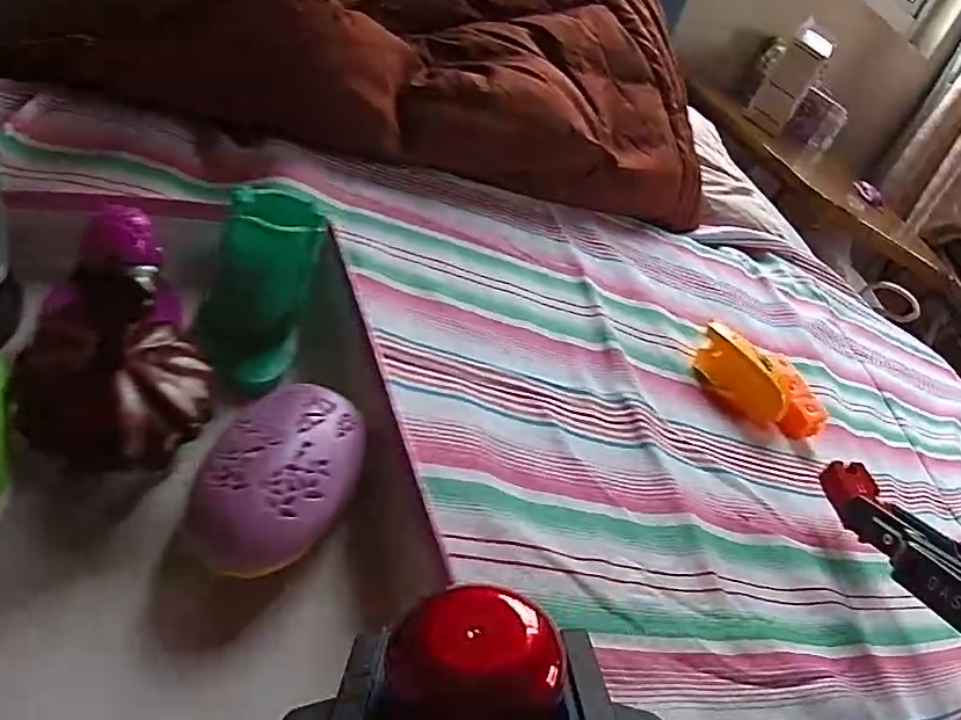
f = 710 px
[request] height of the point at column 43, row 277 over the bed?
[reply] It's 0.0 centimetres up.
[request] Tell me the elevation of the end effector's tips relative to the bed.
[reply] I'd estimate 7.4 centimetres.
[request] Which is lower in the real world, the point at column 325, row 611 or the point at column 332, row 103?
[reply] It's the point at column 325, row 611.
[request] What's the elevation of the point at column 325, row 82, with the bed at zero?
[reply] It's 4.8 centimetres up.
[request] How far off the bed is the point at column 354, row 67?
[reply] Its height is 5.9 centimetres.
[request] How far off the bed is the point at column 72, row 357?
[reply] It's 3.9 centimetres up.
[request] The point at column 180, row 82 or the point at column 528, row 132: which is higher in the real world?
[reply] It's the point at column 528, row 132.
